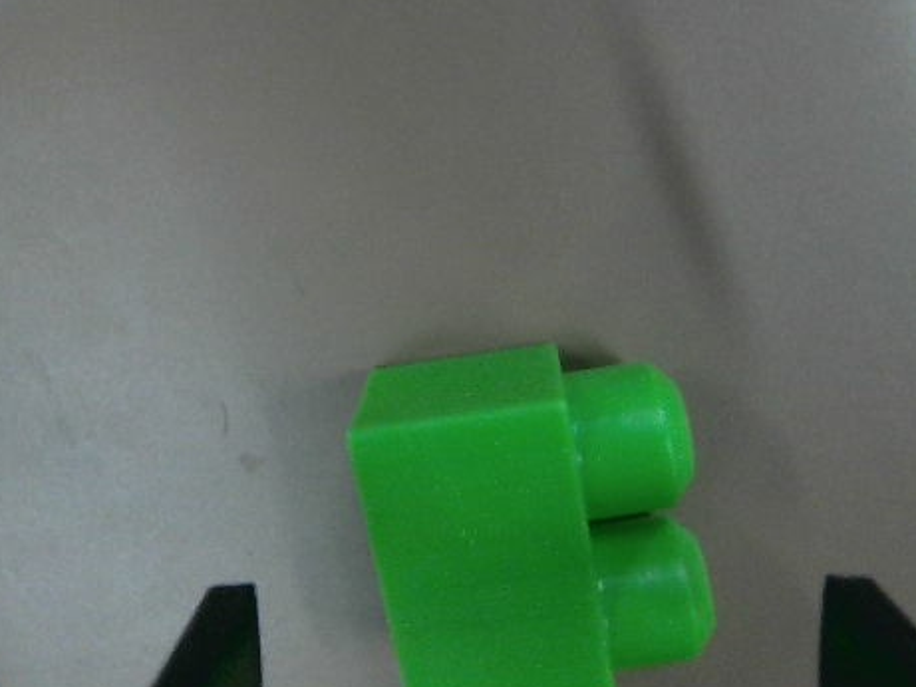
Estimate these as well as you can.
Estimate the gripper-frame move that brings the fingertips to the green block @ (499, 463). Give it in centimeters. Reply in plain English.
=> Should be 0.6 centimeters left, 2.6 centimeters up and 0.3 centimeters back.
